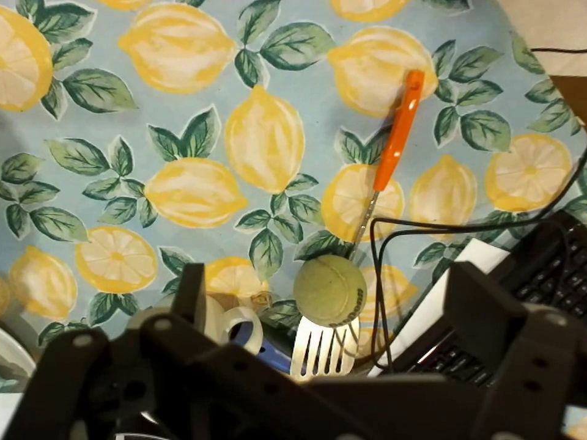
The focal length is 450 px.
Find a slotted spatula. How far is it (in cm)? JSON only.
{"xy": [326, 348], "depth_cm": 45.5}
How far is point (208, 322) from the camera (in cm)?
41.2
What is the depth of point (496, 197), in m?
0.415
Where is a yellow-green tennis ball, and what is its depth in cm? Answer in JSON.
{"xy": [329, 289], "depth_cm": 38.4}
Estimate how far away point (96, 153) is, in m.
0.387
